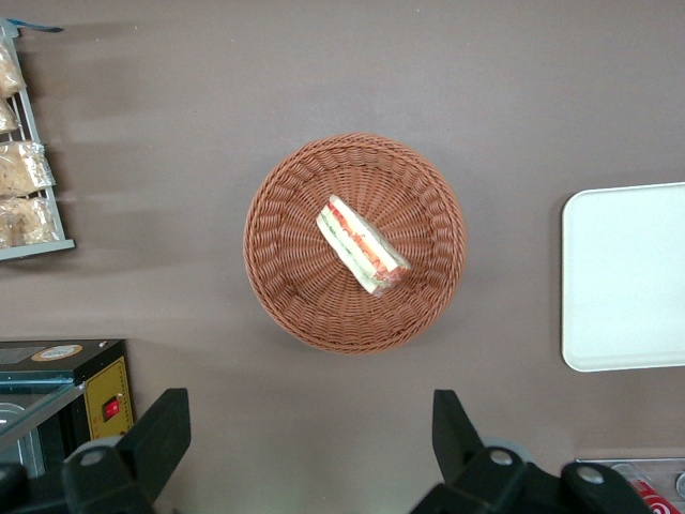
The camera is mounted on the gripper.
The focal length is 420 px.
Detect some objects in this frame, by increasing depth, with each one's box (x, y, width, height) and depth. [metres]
1. plastic wrapped bread: [317, 195, 94, 101], 0.482 m
2. plastic wrapped bread: [0, 141, 55, 56], 0.565 m
3. plastic wrapped bread: [0, 210, 14, 40], 0.569 m
4. plastic wrapped bread: [0, 197, 58, 49], 0.575 m
5. gray metal rack: [0, 18, 75, 242], 0.582 m
6. white tray: [562, 182, 123, 190], 0.593 m
7. brown wicker basket: [243, 134, 223, 219], 0.602 m

